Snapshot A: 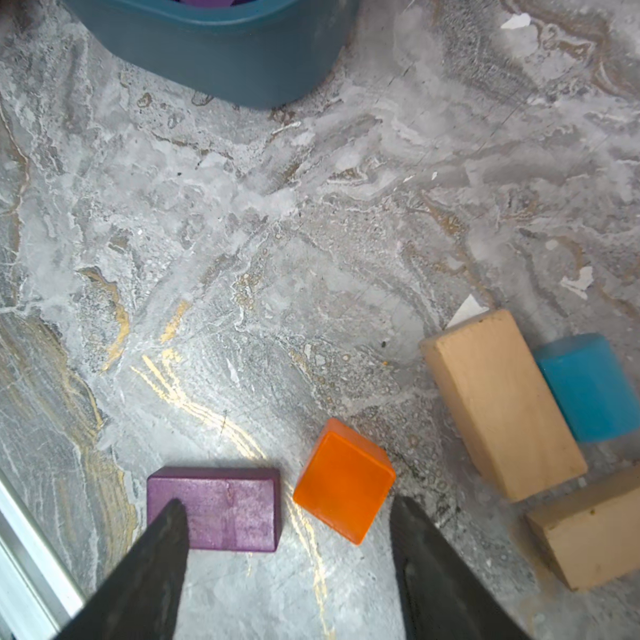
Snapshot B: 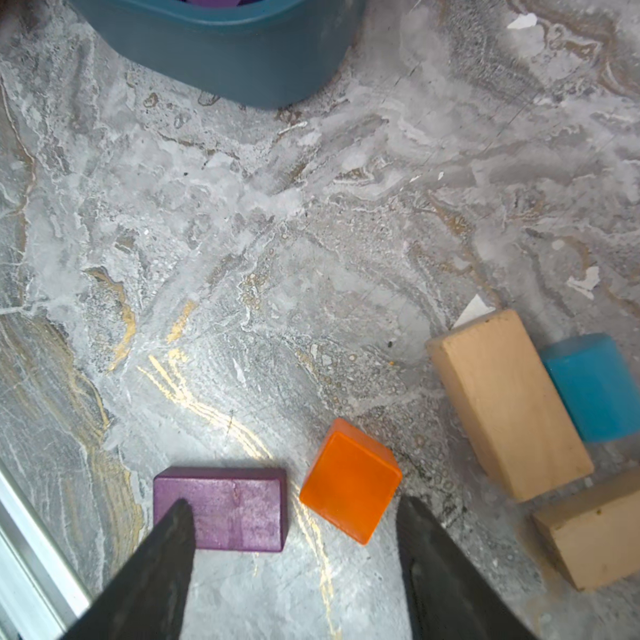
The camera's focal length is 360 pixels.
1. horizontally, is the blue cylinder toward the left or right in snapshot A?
Right.
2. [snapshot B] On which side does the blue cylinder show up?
Right.
